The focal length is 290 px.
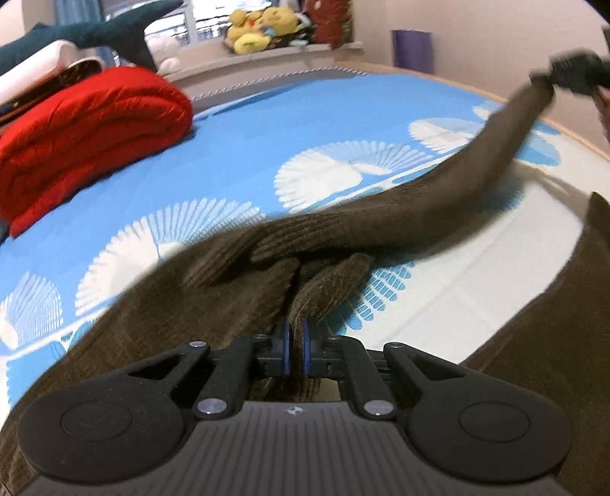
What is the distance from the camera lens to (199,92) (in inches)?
38.40

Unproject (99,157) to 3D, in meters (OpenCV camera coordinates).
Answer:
(-0.460, -0.228, 0.509)

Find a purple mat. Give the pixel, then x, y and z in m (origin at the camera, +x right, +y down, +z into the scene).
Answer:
(412, 50), at (0.526, -0.948, 0.978)

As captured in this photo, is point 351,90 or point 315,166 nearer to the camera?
point 315,166

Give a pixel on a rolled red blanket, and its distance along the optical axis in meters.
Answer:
[88,129], 0.440 meters

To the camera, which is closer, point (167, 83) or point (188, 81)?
point (167, 83)

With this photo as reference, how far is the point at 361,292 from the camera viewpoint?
0.249 m

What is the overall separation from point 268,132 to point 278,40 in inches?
35.23

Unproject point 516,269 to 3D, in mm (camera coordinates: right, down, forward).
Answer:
(234, 15, 238)

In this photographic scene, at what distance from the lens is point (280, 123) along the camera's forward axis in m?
0.606

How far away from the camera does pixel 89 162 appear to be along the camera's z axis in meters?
0.499

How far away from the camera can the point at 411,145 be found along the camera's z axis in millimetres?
460

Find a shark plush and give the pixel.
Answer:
(95, 34)

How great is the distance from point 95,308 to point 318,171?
14.35 inches

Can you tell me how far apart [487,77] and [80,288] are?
58.66 inches

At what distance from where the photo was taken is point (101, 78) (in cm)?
44.8

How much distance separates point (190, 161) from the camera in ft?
1.695

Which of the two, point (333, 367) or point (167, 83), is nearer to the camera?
point (333, 367)

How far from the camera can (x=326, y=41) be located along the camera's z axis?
1097 mm

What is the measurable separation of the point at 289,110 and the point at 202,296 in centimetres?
61.5
